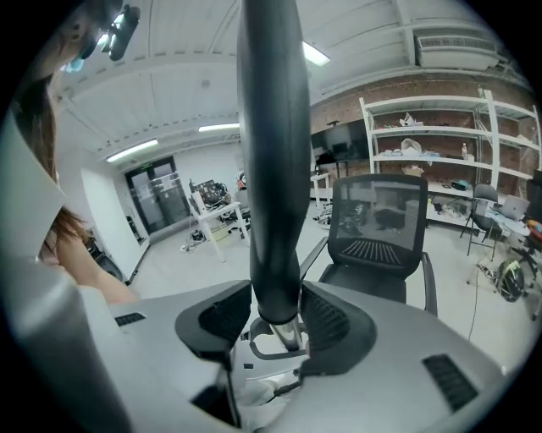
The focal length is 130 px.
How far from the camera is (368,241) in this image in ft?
1.956

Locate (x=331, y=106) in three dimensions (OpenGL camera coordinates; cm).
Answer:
(135.8, 270.4, -231.6)

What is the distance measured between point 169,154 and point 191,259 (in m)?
4.336

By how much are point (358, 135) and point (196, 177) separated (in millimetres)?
5367

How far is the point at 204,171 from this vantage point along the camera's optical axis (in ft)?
15.304

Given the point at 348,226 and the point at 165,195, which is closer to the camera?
the point at 348,226

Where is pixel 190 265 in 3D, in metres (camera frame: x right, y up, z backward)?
(-1.550, -0.825, -2.051)

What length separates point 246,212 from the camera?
235.6 cm

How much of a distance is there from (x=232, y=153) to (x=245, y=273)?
528.9 cm

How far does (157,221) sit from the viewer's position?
12.976ft

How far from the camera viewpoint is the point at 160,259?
252.0 centimetres

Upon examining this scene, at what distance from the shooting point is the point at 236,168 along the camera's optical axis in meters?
5.381

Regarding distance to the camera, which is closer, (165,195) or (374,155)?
(374,155)

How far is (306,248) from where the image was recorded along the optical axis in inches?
72.79

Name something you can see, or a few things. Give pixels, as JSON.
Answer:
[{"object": "long black plastic nozzle", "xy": [273, 168]}]

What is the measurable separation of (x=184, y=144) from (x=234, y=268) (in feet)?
15.918

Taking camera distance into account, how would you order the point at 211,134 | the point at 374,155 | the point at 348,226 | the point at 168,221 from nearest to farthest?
the point at 348,226 → the point at 374,155 → the point at 211,134 → the point at 168,221

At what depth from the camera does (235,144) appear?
5.122 meters
